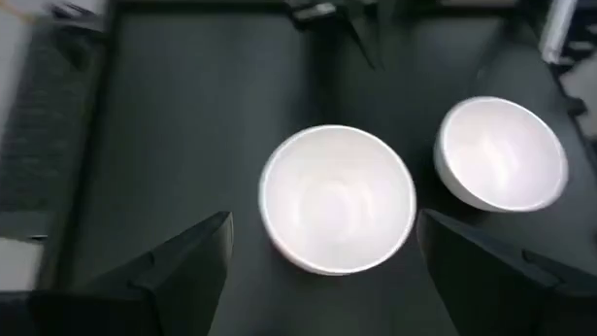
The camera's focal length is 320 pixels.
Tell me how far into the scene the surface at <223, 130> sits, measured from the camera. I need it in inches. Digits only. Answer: 17.9
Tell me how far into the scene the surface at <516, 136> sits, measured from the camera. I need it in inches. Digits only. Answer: 16.5
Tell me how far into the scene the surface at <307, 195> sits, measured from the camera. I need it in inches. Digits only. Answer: 14.0
